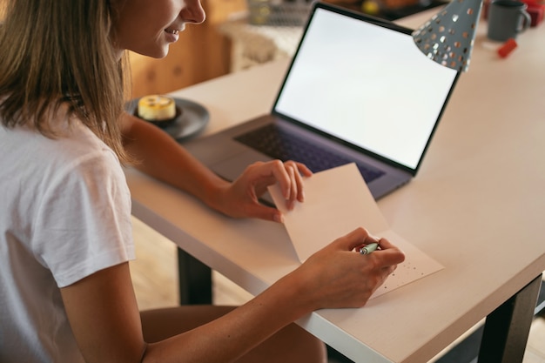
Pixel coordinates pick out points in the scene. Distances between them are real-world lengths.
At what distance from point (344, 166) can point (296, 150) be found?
0.64 ft

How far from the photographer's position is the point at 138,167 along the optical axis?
1272mm

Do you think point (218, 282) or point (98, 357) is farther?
point (218, 282)

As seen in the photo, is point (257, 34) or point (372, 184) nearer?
point (372, 184)

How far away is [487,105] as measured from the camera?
158 centimetres

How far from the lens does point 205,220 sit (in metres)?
1.15

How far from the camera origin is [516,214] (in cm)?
116

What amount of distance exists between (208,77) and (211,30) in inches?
9.9

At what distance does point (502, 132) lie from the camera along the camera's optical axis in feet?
4.75

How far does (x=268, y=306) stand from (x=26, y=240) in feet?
1.04

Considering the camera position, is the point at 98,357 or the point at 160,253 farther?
the point at 160,253

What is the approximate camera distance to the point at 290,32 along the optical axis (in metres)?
2.92

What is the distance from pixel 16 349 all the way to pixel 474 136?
96 centimetres

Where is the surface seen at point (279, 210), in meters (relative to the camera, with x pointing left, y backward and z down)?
(-0.01, -1.11, 0.05)

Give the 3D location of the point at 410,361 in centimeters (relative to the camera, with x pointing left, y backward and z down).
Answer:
(-17, -86, 22)

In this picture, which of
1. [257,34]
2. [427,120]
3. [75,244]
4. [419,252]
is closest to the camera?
[75,244]

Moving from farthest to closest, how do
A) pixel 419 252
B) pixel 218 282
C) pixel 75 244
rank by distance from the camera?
pixel 218 282 > pixel 419 252 > pixel 75 244

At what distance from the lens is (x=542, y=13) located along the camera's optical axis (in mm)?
2125

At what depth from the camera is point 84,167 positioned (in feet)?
2.70

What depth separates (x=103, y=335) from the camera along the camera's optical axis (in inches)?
33.4

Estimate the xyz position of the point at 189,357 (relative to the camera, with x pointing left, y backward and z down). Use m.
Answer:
(0.11, -0.91, 0.23)

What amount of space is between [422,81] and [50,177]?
0.75 meters

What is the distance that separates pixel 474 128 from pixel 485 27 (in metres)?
0.72
